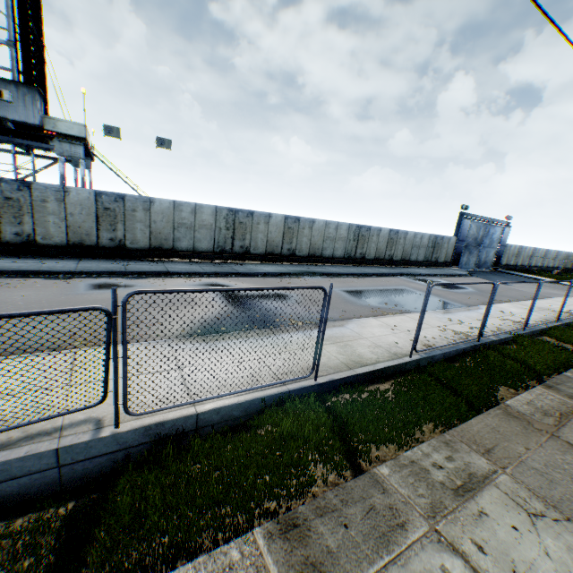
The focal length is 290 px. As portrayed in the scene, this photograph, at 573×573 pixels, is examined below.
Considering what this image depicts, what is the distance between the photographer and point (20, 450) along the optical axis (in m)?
3.79

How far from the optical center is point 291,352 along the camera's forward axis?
24.6 feet

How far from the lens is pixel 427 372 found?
25.0ft

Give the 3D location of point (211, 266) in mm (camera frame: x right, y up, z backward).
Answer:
(-4342, 1170, -16641)

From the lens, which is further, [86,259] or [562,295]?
[562,295]

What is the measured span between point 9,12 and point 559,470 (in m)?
29.3

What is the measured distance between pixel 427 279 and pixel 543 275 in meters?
25.7

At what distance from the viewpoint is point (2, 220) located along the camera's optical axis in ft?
42.0

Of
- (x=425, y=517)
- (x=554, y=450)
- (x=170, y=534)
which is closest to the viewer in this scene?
(x=170, y=534)

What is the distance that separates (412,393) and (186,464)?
473cm

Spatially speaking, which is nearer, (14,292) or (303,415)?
(303,415)

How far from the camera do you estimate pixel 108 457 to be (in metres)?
4.30

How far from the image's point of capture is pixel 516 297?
67.4ft

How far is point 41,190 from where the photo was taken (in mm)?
13203

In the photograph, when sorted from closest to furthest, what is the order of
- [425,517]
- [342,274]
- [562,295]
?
[425,517] < [342,274] < [562,295]

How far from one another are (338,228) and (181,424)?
20.1 metres

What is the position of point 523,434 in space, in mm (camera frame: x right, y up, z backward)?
(4494, -2812, -5438)

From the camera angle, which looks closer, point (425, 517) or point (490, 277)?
point (425, 517)

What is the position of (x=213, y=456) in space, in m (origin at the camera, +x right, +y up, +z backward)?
(-1.09, -2.53, -4.28)

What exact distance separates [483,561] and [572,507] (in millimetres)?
1999

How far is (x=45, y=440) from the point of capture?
3992mm

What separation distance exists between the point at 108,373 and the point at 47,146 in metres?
18.9

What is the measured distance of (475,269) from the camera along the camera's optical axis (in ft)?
116
